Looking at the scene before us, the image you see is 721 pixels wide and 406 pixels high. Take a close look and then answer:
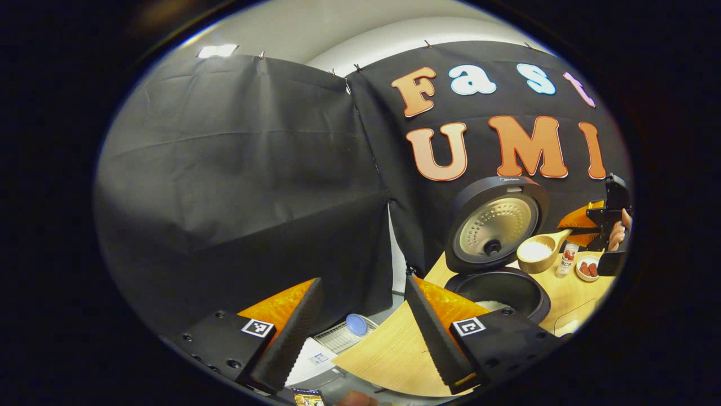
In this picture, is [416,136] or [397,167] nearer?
[416,136]

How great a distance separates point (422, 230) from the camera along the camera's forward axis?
1127 mm

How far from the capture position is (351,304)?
1.009 m

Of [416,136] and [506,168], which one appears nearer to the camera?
[506,168]

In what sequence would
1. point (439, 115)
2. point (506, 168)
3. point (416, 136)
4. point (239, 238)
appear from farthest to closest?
point (416, 136) → point (439, 115) → point (506, 168) → point (239, 238)

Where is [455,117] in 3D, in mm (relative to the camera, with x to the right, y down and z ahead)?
(450, -477, 673)

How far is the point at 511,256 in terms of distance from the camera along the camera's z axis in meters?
0.300

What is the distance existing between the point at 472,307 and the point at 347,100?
1284 millimetres

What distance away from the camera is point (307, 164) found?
27.20 inches

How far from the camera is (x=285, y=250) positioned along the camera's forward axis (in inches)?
22.54

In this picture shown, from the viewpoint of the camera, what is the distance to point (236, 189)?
0.451 metres

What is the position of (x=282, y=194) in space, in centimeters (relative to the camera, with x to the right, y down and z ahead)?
(-27.6, -4.4, 58.4)

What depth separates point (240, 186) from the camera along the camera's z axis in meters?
0.462

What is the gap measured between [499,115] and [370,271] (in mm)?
1209

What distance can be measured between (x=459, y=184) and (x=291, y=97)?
0.934 metres

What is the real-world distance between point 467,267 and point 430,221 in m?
0.702

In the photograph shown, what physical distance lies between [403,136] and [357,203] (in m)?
0.516

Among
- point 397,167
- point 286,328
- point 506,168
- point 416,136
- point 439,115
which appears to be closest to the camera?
point 286,328

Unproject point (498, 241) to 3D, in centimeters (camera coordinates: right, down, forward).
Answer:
(29.9, 9.0, 30.2)

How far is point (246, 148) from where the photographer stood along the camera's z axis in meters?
0.487

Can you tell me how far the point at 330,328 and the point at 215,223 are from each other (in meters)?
1.279

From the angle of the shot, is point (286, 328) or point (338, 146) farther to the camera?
point (338, 146)

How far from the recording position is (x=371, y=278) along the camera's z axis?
1110 mm
